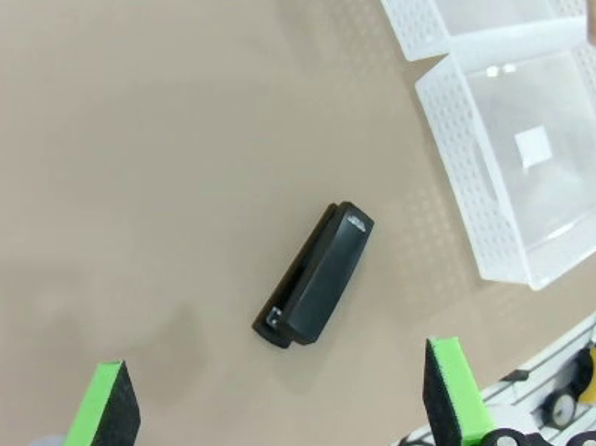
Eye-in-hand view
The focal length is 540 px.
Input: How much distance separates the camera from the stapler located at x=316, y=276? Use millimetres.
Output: About 377 mm.
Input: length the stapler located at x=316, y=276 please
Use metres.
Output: About 0.12 m.
